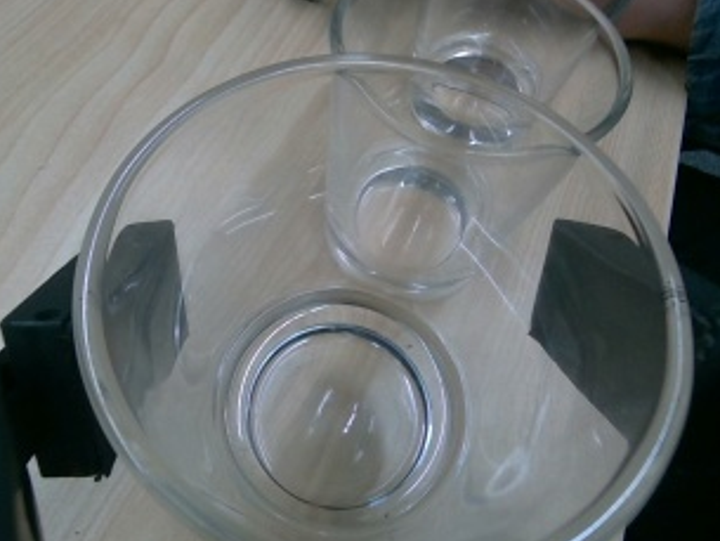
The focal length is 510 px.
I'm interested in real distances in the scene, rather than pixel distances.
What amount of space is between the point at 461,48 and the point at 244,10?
0.355 ft

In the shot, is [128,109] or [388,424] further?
[128,109]

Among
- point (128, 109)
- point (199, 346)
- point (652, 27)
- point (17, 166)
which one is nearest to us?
point (199, 346)

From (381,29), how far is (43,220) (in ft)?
0.563

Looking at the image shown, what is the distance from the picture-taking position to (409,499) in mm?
150

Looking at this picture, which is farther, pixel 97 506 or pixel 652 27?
pixel 652 27

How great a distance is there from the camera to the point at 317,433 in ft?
0.516

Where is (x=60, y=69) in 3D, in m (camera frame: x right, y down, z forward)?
(-0.132, -0.088, 0.216)

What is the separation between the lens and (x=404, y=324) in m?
0.178

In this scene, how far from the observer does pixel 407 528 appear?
14.6 centimetres

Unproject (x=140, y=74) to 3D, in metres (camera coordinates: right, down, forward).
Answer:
(-0.097, -0.087, 0.221)

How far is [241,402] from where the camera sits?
6.28 inches

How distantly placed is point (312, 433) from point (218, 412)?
0.030 meters

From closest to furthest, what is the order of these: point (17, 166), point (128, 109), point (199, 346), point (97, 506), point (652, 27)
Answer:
point (97, 506)
point (199, 346)
point (17, 166)
point (128, 109)
point (652, 27)

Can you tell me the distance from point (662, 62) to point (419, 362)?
214mm

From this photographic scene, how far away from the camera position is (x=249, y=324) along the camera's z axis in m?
0.172

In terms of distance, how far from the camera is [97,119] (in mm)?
206

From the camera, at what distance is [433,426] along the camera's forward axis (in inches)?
6.45

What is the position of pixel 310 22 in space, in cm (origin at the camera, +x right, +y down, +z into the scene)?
(-2.5, -12.3, 25.2)

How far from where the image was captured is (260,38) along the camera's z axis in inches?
9.51

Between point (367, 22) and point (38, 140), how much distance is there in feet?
0.508

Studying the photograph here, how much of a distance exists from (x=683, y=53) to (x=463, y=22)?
4.90 inches
